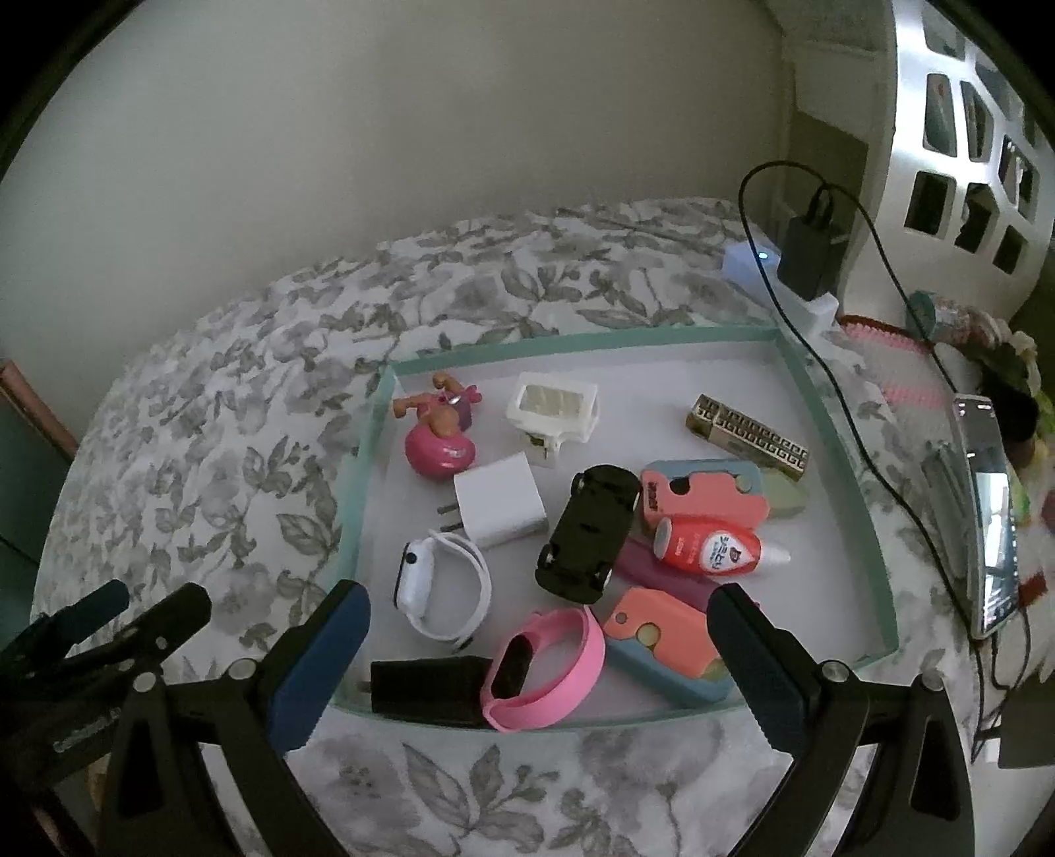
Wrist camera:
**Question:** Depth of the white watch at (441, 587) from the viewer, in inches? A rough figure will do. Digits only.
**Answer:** 9

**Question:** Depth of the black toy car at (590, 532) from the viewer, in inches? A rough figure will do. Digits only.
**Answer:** 8

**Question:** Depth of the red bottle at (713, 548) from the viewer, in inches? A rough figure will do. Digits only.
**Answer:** 7

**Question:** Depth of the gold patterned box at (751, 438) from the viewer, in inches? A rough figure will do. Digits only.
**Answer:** 9

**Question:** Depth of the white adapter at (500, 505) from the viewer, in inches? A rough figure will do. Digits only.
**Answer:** 8

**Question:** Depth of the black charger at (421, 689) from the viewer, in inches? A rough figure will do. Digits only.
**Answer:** 6

